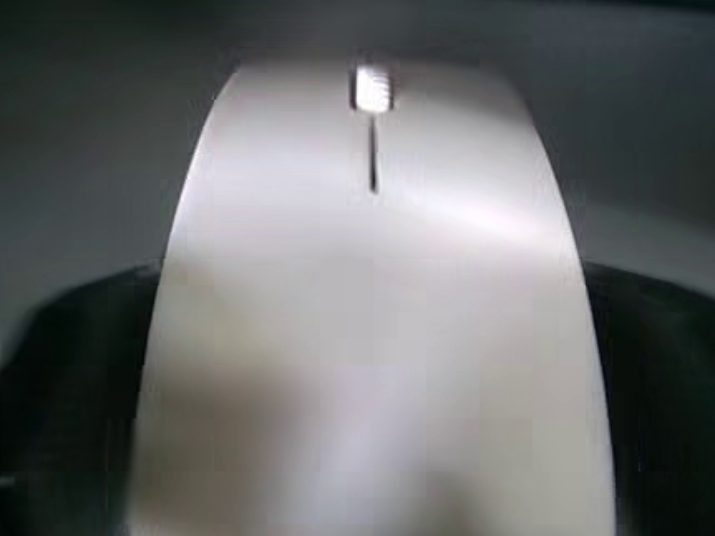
Operator: Estimate the camera's range to the mouse at <370, 365>.
A) 2.8 inches
B) 13.0 inches
C) 4.6 inches
D) 7.8 inches
Robot: A
Operator: Need the closer of point <173, 460> and point <412, 68> to the camera.
A) point <412, 68>
B) point <173, 460>
Robot: B
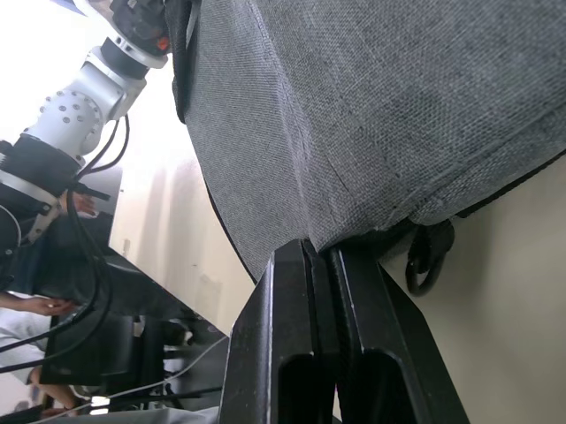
Operator: Estimate the camera's range to point <253, 132>.
A) 1.4 inches
B) 2.2 inches
C) 5.2 inches
D) 3.3 inches
Robot: C
Operator: Need the closer of point <48, 145> and point <505, 158> to the camera.
A) point <505, 158>
B) point <48, 145>
Robot: A
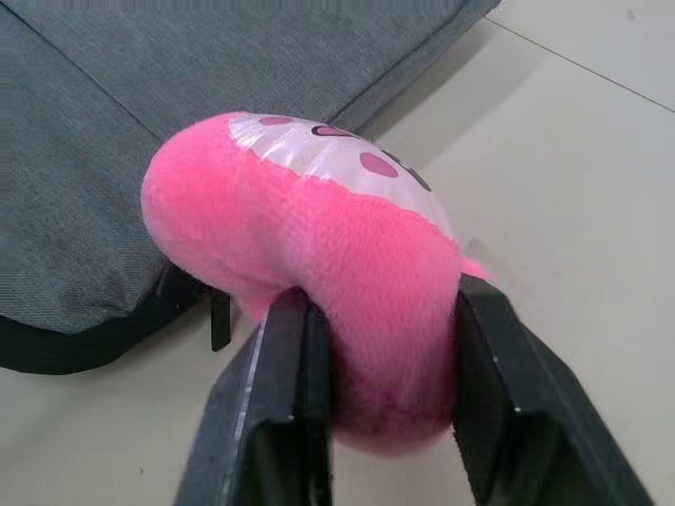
Operator: Estimate the camera's range to point <355, 159>.
A) 3.3 inches
B) 5.4 inches
Robot: A
Operator: Need the closer of point <273, 326> and point <498, 27> to the camera.
A) point <498, 27>
B) point <273, 326>
Robot: B
